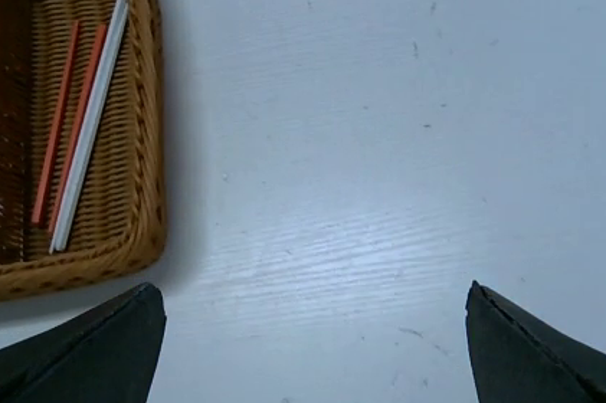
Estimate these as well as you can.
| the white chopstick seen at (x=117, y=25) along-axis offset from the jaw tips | 36 cm |
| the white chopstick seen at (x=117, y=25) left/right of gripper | left |
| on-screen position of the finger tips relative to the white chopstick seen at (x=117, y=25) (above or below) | below |
